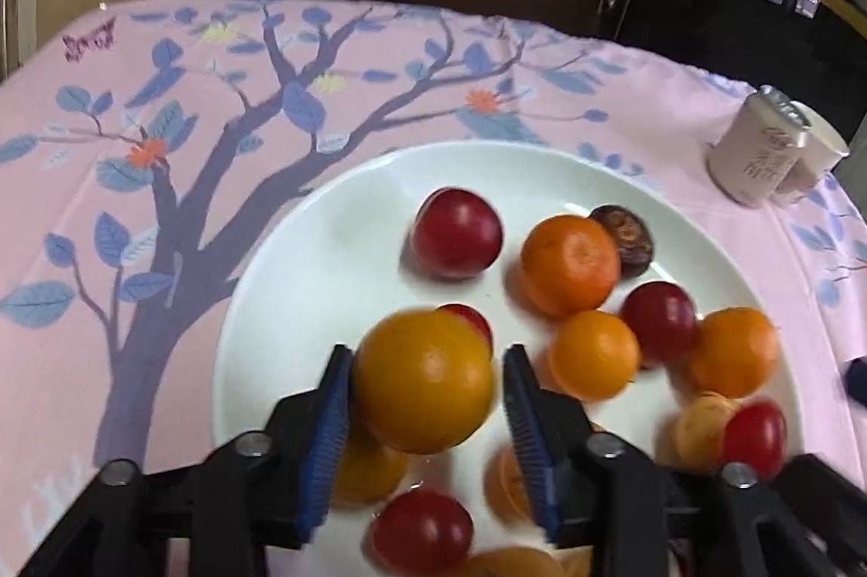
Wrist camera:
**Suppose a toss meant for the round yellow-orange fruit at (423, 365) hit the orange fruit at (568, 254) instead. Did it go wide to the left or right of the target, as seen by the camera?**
Right

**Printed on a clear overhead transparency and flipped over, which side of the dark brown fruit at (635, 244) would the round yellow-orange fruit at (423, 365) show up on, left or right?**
Right

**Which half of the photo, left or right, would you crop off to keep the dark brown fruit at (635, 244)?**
Left

